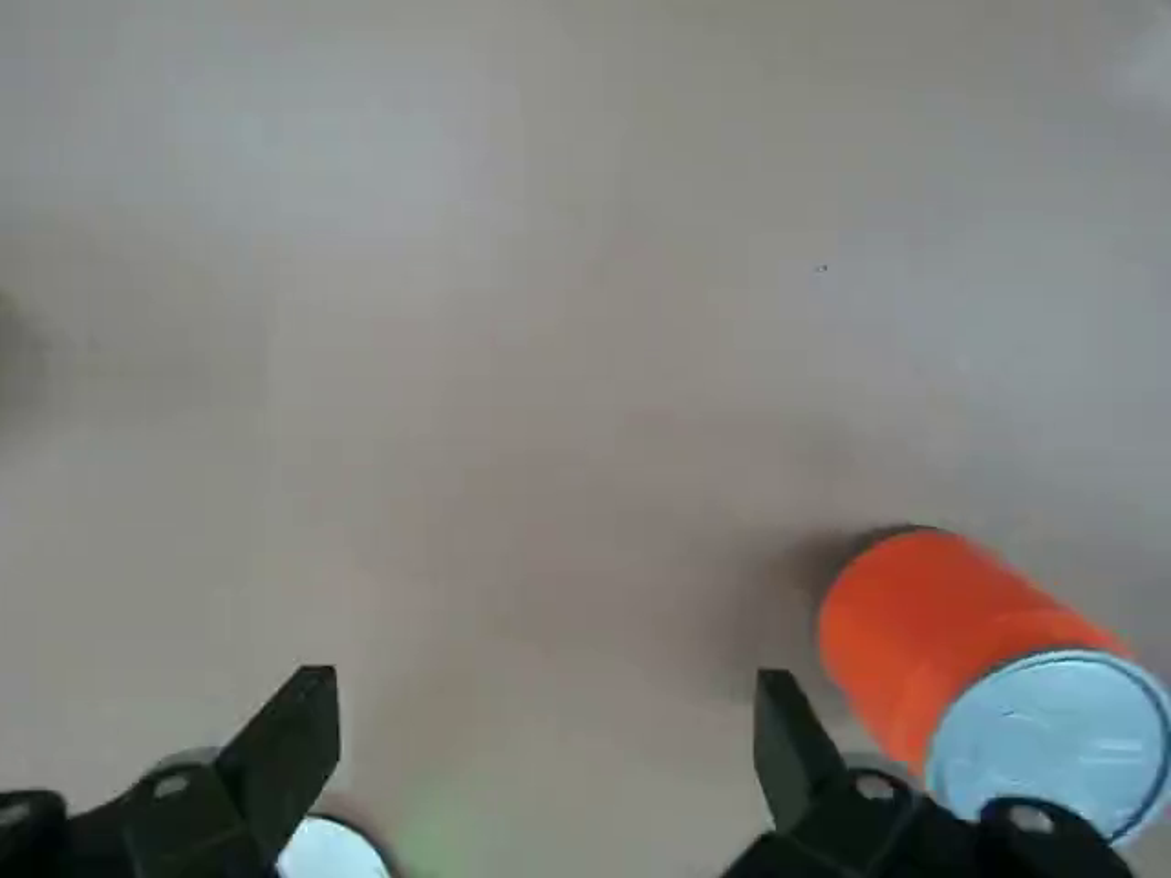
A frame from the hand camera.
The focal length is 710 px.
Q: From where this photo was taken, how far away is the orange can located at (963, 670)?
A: 454 millimetres
